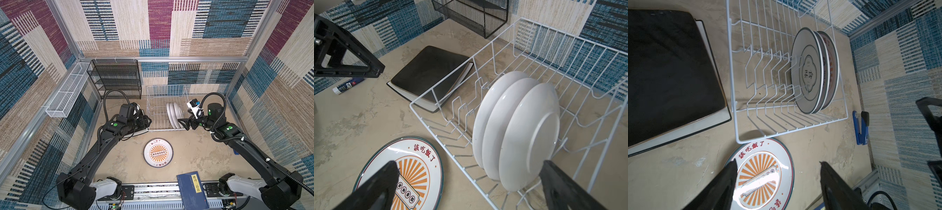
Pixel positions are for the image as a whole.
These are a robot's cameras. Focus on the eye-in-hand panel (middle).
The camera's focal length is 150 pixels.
Input: how much to nudge the hand left or right for the black square plate at pixel (429,70)
Use cm.
Output: 12.7 centimeters left
Input: How far forward must the end effector still travel before its fingertips draw level with the black square plate at pixel (429,70)? Use cm.
Output: ~40.1 centimeters
